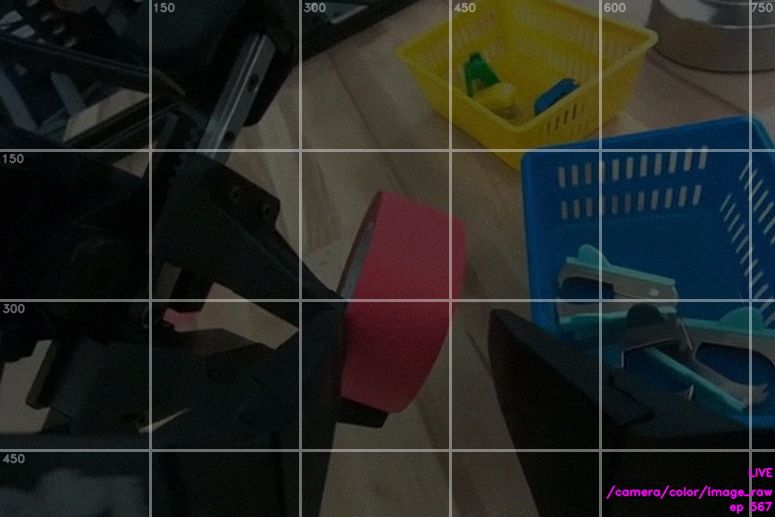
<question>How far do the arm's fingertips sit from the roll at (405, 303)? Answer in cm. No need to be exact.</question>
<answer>1 cm</answer>
